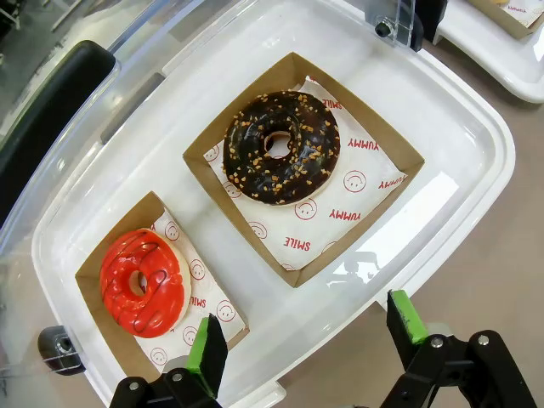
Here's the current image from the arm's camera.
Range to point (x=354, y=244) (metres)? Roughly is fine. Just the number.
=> 0.23
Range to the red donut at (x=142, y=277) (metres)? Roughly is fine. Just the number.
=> 0.26
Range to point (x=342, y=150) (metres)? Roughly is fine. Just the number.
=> 0.25
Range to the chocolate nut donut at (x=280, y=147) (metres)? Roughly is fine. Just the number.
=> 0.25
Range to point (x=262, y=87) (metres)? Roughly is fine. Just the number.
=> 0.25
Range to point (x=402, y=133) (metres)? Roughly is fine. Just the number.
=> 0.24
